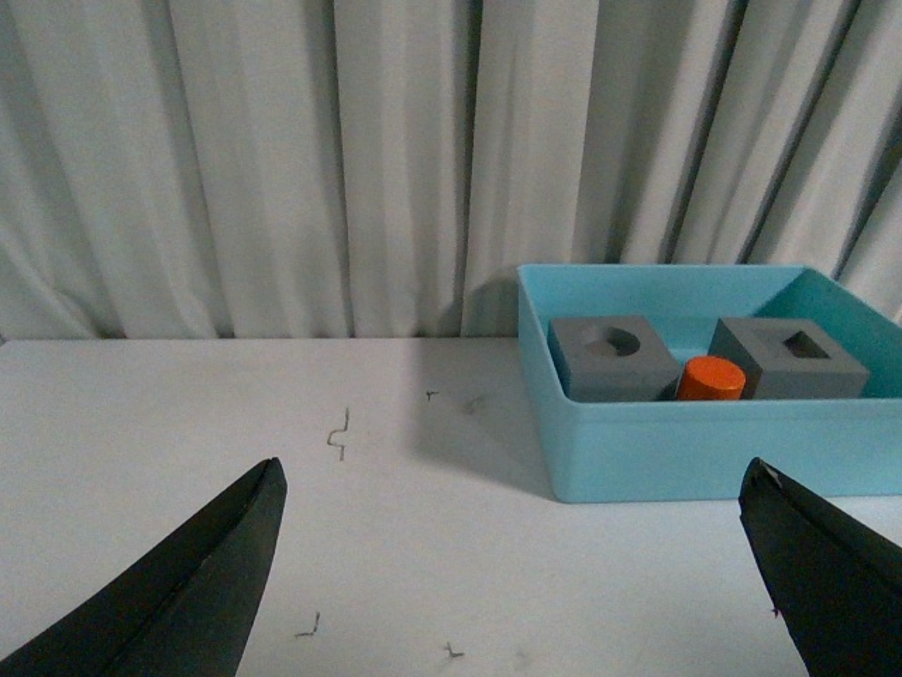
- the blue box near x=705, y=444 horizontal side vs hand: Right.
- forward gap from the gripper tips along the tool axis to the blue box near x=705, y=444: 23.6cm.
